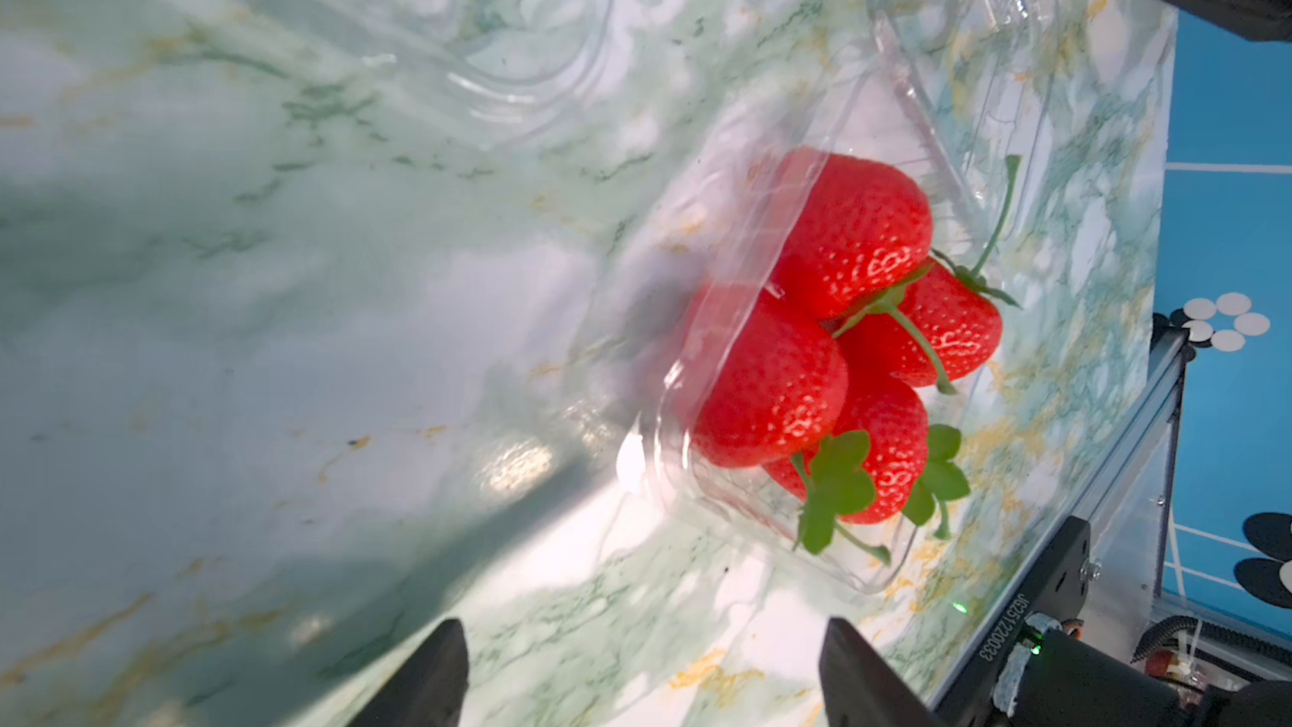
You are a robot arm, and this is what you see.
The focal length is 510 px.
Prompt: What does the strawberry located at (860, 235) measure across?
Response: The width across the strawberry located at (860, 235) works out to 2.9 cm.

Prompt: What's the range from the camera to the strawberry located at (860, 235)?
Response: From the viewpoint of this photo, the strawberry located at (860, 235) is 11.7 cm away.

